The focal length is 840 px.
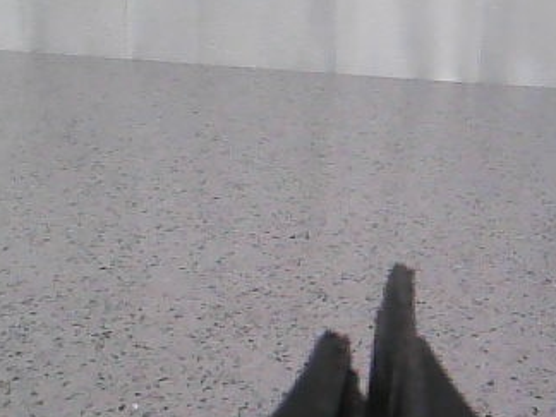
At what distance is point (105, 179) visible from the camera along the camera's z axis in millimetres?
479

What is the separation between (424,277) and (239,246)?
0.09 m

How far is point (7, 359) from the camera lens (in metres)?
0.31

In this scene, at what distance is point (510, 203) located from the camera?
17.99 inches

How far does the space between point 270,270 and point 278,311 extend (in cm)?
3.8

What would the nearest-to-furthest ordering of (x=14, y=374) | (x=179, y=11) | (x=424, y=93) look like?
(x=14, y=374), (x=424, y=93), (x=179, y=11)

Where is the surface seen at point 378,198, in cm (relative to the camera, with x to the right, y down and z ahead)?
(5.5, -0.6, 46.2)

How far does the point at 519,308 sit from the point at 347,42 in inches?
17.34

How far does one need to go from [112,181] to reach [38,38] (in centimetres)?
34.2

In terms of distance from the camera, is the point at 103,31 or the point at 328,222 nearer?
the point at 328,222

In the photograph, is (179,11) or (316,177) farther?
(179,11)

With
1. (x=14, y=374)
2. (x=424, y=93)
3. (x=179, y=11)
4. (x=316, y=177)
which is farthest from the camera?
(x=179, y=11)

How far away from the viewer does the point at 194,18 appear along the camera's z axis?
74.5cm

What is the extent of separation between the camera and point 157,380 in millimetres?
293

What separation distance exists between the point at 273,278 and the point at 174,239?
62 millimetres

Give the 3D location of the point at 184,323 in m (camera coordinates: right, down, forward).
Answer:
(-0.035, 0.044, 0.330)

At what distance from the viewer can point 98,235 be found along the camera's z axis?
407mm

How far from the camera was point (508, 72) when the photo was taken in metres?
0.73

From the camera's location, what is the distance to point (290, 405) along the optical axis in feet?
0.33

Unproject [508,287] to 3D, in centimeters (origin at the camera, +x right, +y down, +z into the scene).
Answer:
(10.1, 3.5, 36.1)

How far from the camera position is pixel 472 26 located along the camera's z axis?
0.72 metres

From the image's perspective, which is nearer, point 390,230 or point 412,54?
point 390,230

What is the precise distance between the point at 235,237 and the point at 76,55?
42.4 centimetres
